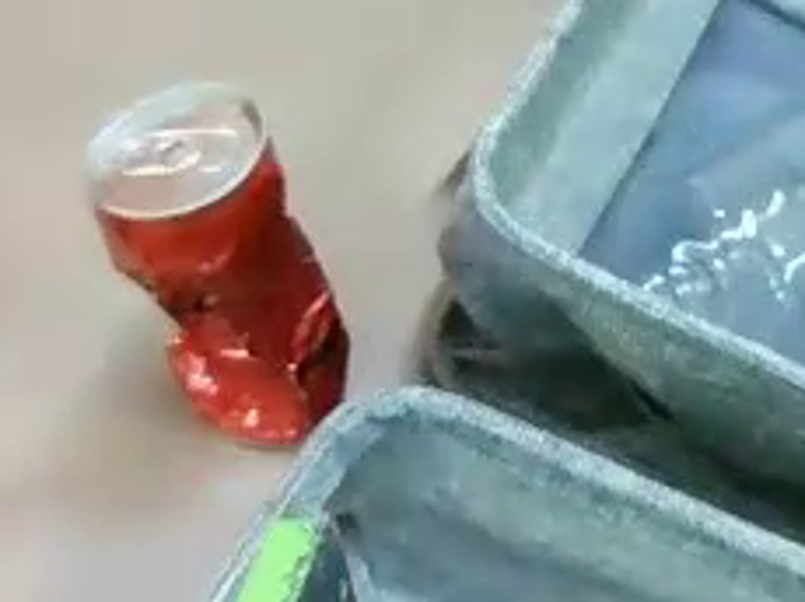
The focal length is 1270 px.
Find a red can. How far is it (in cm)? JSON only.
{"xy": [187, 183], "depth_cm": 32.6}
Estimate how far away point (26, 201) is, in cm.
46.2
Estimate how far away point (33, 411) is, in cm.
40.7
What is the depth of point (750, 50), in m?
0.546
